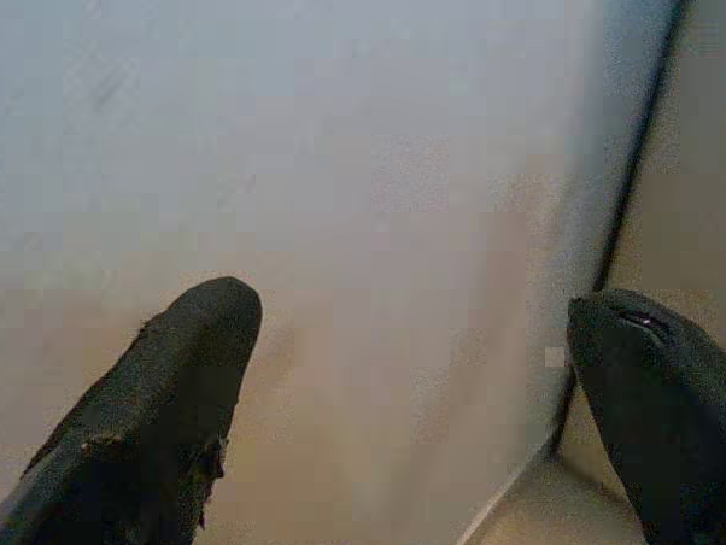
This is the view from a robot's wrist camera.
Input: What is the depth value of the point at 358,371?
Output: 290 mm
Input: Need the camera-distance difference: the point at 461,238 minus the point at 316,6.
Output: 139 mm
Input: If you measured straight from the point at 627,408 to the point at 316,6 with a ruler, what would you get?
Output: 158 mm
Input: Determine the distance from the point at 591,357 to the point at 461,238.
Output: 223 mm
Input: Is the point at 591,357 in excess of 50 mm from the lens? (Y/N)
Output: Y
Input: What's the distance from my viewpoint to the point at 540,42?
Output: 276 mm
Input: Can you tell me which is farther away, the point at 627,408 or the point at 292,163?
Output: the point at 292,163
